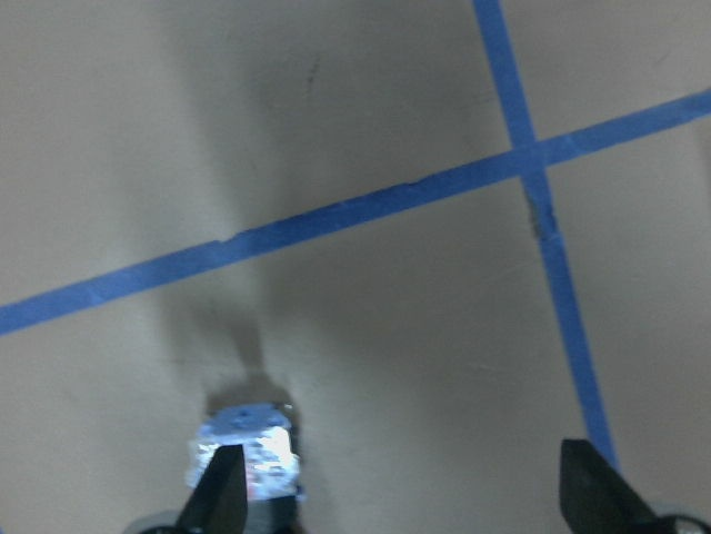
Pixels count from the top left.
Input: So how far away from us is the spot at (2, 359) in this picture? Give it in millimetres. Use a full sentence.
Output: The spot at (2, 359) is at a depth of 188 mm.
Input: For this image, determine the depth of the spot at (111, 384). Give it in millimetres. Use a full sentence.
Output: The photo places the spot at (111, 384) at a depth of 193 mm.
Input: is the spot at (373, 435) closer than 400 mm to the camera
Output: Yes.
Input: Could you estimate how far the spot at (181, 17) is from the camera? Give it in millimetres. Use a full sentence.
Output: In this image, the depth of the spot at (181, 17) is roughly 179 mm.
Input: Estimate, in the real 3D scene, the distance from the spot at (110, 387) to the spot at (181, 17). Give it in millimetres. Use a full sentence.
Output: Measured point to point, the spot at (110, 387) and the spot at (181, 17) are 137 mm apart.
